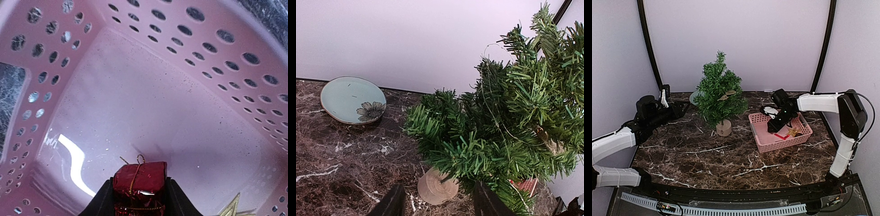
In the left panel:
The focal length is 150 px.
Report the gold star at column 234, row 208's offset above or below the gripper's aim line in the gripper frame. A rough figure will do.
7 cm down.
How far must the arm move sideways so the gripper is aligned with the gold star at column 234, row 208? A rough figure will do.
11 cm right.
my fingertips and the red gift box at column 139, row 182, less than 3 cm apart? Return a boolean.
True
